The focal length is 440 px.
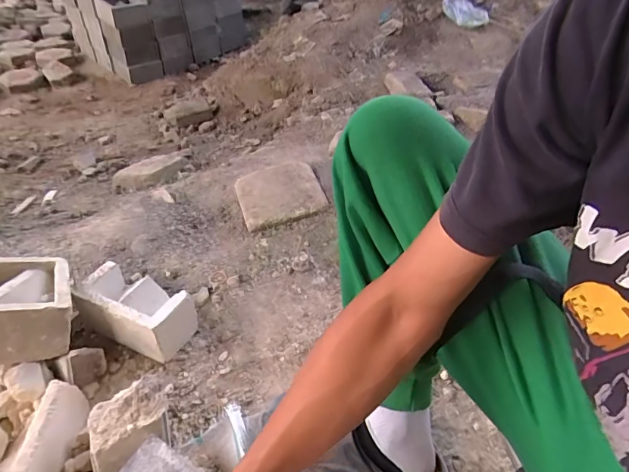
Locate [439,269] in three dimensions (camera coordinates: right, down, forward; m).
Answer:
(0.095, 0.025, 0.338)

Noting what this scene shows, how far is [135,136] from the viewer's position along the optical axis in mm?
1902

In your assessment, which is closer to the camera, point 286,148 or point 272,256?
point 272,256

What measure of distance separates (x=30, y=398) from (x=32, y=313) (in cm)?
13.3

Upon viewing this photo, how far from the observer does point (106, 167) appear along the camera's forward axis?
166.3cm

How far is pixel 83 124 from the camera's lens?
1.953m

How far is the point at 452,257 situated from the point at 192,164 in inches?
55.37

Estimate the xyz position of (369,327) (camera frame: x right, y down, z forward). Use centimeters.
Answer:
(4.7, 7.8, 37.5)

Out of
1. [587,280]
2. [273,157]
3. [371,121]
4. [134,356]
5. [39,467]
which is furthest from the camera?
[273,157]

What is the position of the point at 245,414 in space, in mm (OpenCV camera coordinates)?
(-112, 289, 715)

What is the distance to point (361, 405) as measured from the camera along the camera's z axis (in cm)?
38.4

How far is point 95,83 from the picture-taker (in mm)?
2259

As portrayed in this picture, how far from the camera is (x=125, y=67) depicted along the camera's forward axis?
2210 mm

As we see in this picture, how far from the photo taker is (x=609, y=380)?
312mm

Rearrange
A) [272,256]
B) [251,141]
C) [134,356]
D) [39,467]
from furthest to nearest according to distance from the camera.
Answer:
[251,141] > [272,256] > [134,356] > [39,467]

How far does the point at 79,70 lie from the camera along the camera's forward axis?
7.557 feet

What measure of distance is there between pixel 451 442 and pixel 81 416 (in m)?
0.569

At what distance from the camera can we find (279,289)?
0.903 meters

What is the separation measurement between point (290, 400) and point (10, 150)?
75.15 inches

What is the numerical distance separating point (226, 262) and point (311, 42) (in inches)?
50.47

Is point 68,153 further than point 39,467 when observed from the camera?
Yes

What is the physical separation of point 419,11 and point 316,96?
800mm
